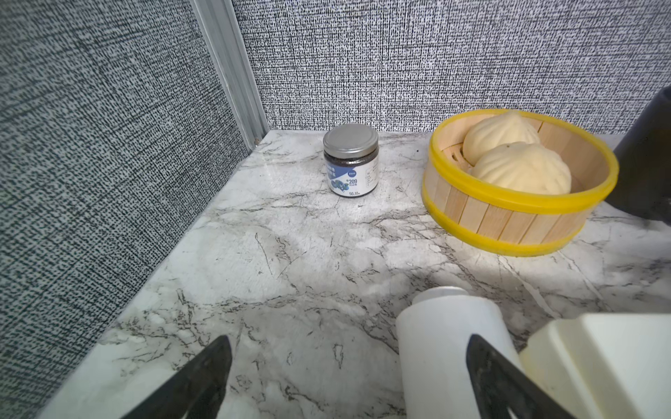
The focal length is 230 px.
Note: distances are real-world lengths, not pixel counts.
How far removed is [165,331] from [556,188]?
0.34 m

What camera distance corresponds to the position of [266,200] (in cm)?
30.3

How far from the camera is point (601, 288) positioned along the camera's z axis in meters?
0.19

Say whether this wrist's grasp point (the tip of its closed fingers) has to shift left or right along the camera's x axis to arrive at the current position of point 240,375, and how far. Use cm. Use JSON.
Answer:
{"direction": "left", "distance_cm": 7.6}

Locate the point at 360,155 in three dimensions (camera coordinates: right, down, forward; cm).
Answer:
(2.0, -5.9, 25.2)

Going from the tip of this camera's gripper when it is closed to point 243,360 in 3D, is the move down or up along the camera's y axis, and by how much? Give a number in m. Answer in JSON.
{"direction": "down", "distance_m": 0.055}

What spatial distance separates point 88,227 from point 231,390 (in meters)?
0.22

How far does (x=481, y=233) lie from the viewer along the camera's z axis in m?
0.22

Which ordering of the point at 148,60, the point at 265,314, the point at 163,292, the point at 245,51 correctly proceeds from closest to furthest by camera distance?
1. the point at 265,314
2. the point at 163,292
3. the point at 148,60
4. the point at 245,51

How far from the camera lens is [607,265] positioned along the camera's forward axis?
206 mm

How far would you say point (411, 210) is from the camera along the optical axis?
0.27m

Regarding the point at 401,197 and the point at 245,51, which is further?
the point at 245,51

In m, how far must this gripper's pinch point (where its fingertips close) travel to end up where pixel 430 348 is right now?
0.06

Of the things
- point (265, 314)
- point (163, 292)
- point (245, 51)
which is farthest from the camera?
point (245, 51)

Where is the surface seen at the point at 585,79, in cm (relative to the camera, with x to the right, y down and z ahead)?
(35.3, -18.4, 33.9)

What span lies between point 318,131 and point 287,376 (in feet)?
1.17

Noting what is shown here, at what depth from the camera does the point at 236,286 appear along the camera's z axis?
0.22 m

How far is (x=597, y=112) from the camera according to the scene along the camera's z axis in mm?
359

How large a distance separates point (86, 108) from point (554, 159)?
1.401 ft

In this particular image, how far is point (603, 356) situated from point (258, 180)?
346mm

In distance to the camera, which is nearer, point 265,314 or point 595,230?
point 265,314

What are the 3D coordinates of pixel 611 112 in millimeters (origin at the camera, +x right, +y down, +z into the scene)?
(408, -145, 354)

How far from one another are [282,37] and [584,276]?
474 millimetres

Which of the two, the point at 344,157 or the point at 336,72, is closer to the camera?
the point at 344,157

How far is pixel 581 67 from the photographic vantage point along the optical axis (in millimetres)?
332

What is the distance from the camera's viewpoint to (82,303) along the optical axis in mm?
234

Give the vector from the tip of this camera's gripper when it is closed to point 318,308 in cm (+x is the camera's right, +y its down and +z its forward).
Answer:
(-2.1, 2.6, 10.6)
